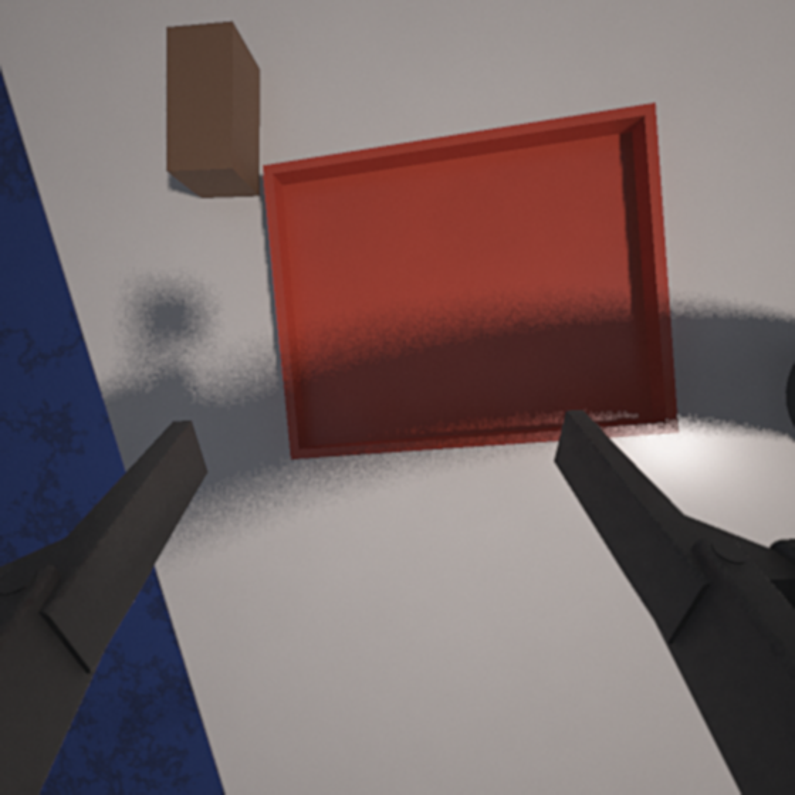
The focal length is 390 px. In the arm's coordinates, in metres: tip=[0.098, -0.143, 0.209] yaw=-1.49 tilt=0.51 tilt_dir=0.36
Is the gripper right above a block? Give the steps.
Block: at (212, 111)
Spot straight below the gripper: (416, 408)
Gap right in the picture: about -0.120 m
Gap up in the picture: about 0.186 m
Picture right, in the arm's axes = (cos(yaw), sin(yaw)) = (cos(-1.49), sin(-1.49)) = (0.081, -0.997)
Picture up, in the arm's axes = (-sin(yaw), cos(yaw)) = (0.997, 0.081)
Move = gap right * picture right + gap up * picture up = -0.120 * (0.081, -0.997) + 0.186 * (0.997, 0.081) = (0.176, 0.135) m
Goal = tip + move = (0.098, -0.143) + (0.176, 0.135) = (0.274, -0.008) m
Length of the move = sqrt(0.176^2 + 0.135^2) = 0.222 m
Lined up (within 0.02 m)? 0.222 >= 0.02, so no
